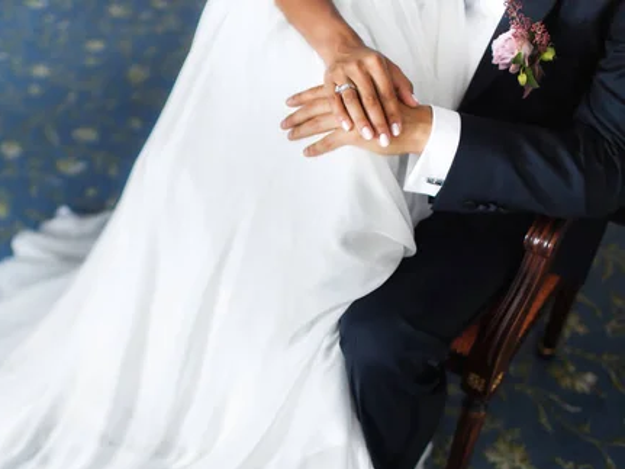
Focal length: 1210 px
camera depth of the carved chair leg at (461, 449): 1.89m
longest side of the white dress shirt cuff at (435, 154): 0.12m
